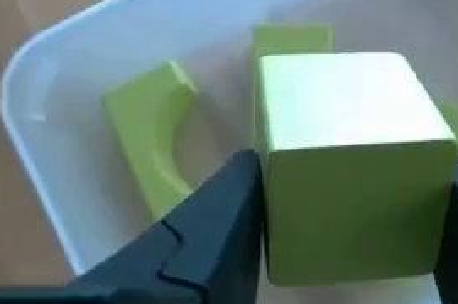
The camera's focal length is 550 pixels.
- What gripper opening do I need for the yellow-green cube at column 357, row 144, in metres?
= 0.029
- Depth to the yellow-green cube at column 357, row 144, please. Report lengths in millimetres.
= 80
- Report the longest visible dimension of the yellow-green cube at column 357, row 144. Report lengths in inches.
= 1.6
